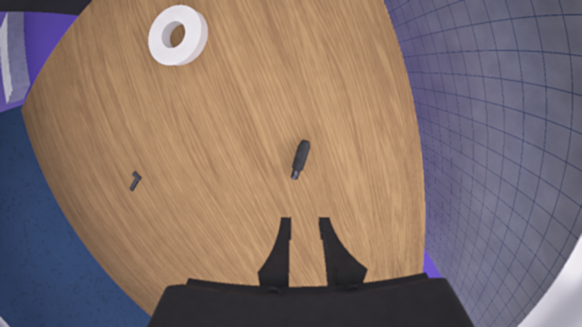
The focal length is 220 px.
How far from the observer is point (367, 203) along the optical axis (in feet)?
0.92

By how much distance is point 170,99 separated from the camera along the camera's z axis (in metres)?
0.23

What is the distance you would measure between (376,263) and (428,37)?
59.5 centimetres

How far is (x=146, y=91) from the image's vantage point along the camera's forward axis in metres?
0.23

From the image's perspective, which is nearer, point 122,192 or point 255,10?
point 255,10

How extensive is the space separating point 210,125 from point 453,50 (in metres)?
0.57

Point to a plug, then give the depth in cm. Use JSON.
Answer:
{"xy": [300, 158], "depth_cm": 24.3}

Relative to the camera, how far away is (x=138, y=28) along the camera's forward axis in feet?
0.64

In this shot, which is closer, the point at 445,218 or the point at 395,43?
the point at 395,43

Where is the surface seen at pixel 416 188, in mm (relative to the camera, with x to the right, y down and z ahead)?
(173, 35, 270)

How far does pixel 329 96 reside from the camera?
0.23 metres

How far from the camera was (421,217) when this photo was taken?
0.29 metres

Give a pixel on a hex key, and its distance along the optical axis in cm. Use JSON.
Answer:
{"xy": [135, 181], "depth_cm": 26.9}

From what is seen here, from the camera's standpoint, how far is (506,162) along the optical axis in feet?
1.05

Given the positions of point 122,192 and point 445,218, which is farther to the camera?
point 445,218

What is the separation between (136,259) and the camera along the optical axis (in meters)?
0.35

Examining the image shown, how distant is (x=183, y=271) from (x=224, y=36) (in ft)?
1.29

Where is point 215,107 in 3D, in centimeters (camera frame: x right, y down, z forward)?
(-8.6, -6.4, 23.7)

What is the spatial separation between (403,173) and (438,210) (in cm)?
70.6
